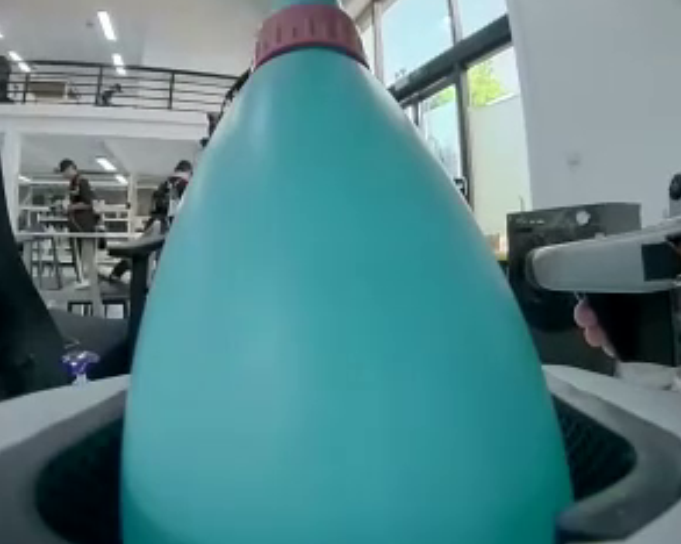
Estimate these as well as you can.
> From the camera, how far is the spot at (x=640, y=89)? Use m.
1.60 metres
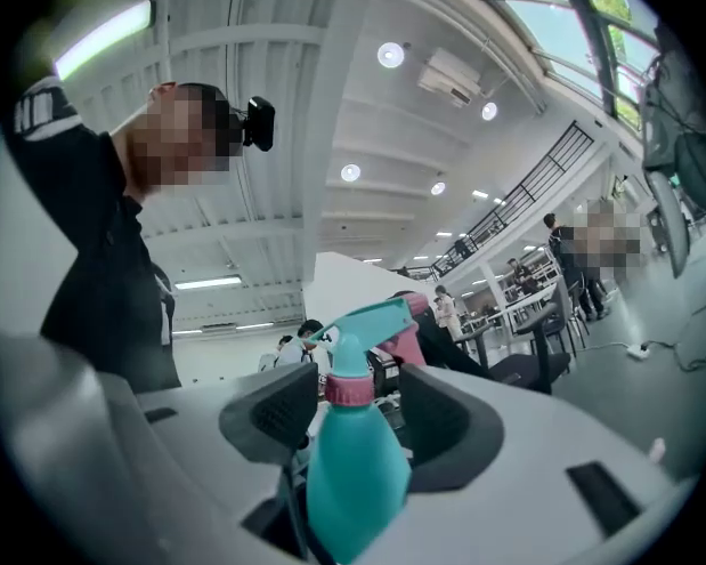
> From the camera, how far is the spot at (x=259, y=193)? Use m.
1.64 metres
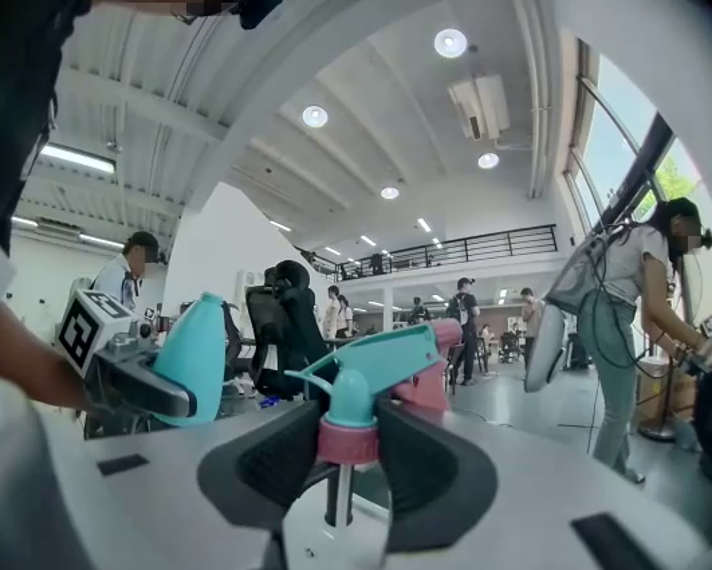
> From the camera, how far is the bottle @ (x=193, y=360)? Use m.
0.15 metres
